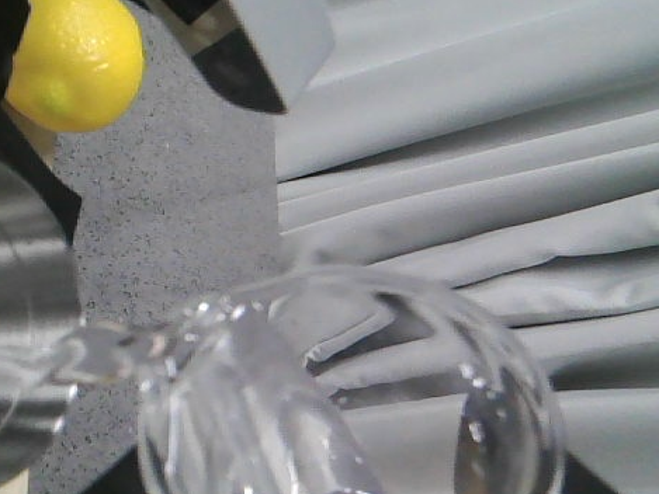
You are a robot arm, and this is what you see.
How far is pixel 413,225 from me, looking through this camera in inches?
24.5
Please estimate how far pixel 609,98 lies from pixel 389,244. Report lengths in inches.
9.5
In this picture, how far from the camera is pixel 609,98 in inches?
24.6
